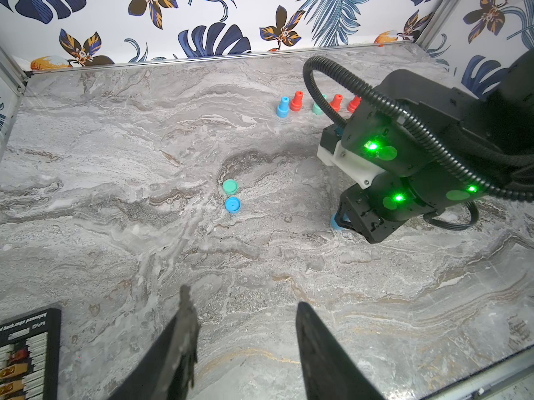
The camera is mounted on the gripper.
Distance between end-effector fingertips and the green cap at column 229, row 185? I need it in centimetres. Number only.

31.4

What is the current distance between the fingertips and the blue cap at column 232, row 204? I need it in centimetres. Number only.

28.8

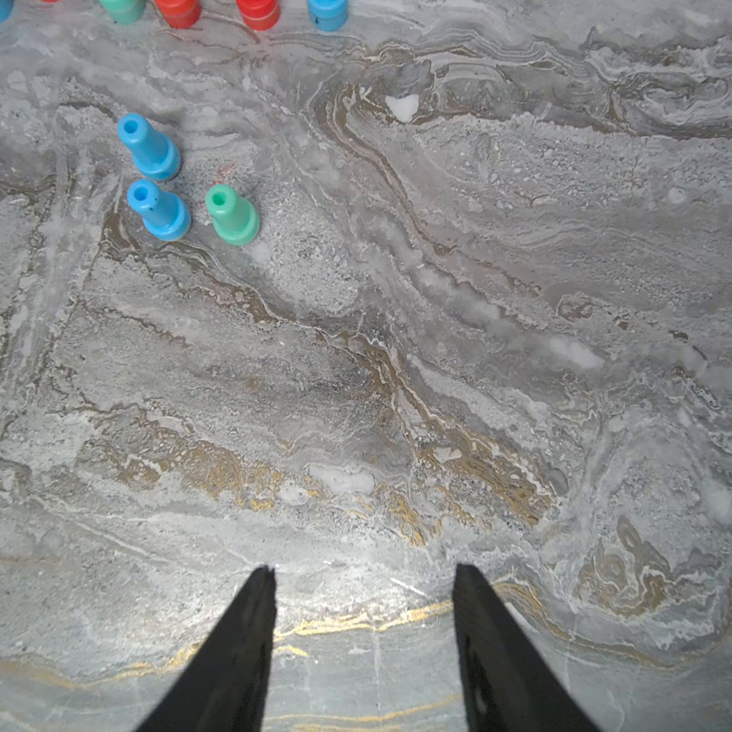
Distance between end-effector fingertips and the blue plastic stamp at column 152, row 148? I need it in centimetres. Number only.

24.7

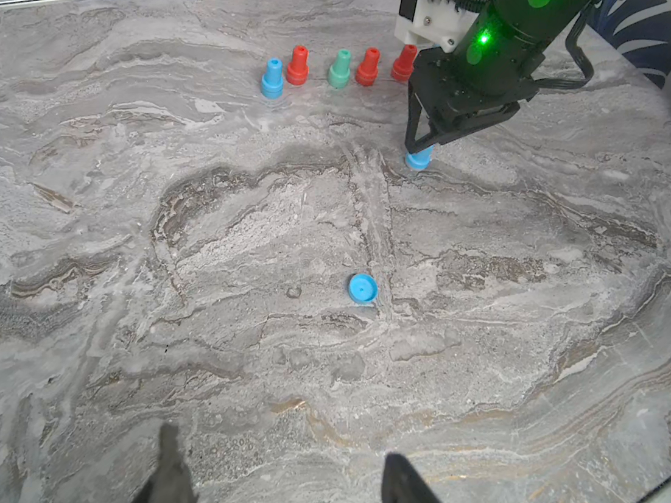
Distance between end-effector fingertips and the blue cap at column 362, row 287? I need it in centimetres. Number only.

29.3

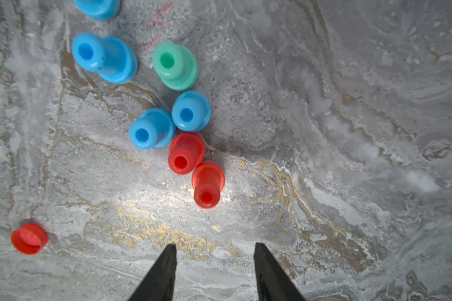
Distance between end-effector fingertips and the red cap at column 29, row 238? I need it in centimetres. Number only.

19.0

